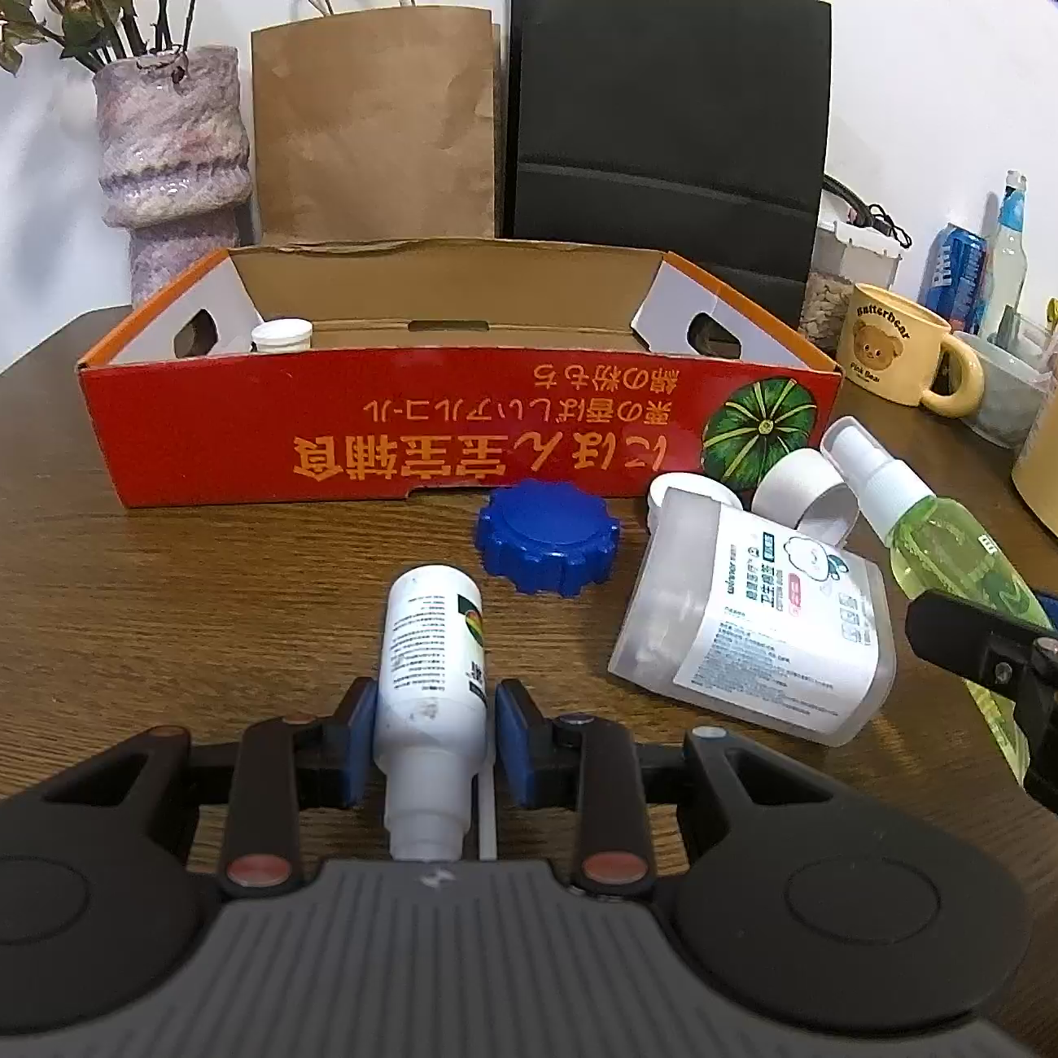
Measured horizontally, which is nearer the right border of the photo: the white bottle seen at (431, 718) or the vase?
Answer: the white bottle
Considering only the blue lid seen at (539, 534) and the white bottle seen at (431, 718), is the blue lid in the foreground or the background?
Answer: the background
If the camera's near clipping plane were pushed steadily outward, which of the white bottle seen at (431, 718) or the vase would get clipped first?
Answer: the white bottle
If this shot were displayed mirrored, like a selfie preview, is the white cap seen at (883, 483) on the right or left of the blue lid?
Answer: left
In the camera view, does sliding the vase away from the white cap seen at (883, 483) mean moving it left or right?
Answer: left
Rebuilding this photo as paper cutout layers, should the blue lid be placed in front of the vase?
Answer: yes
